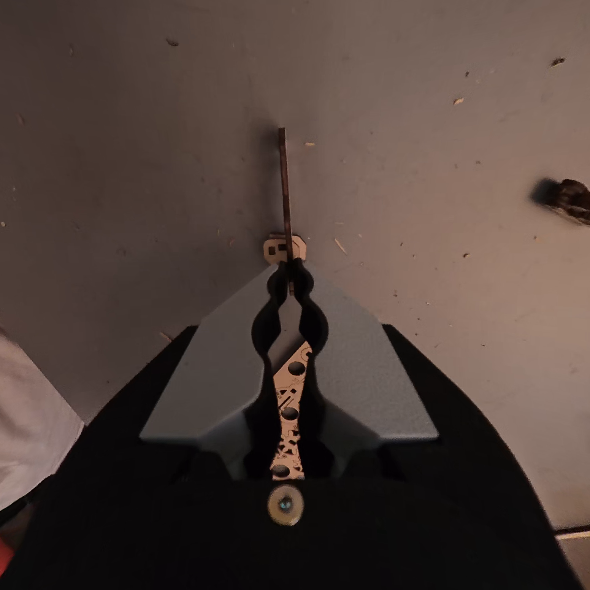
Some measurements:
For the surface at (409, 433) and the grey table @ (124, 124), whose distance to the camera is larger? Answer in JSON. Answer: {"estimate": "grey table @ (124, 124)"}
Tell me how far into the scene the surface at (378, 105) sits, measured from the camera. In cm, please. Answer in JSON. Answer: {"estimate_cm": 13.3}
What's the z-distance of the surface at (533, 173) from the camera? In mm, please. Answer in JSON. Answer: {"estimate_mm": 140}
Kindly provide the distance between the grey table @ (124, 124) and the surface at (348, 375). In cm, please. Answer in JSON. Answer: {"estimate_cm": 15.0}
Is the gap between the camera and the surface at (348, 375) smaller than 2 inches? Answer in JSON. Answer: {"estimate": false}
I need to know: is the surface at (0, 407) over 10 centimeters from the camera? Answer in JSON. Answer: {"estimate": true}
